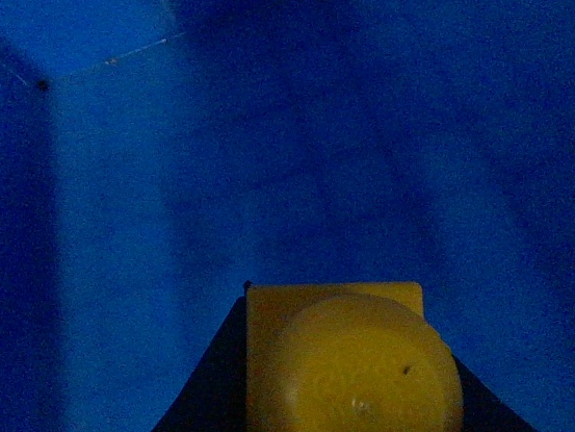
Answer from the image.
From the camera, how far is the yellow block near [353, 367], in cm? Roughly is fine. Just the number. 6
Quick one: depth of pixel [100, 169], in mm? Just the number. 206
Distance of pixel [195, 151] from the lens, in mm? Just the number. 201
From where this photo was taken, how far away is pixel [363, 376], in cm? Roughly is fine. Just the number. 6
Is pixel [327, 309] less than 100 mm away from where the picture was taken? yes
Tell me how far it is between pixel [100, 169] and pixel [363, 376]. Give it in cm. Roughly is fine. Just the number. 19
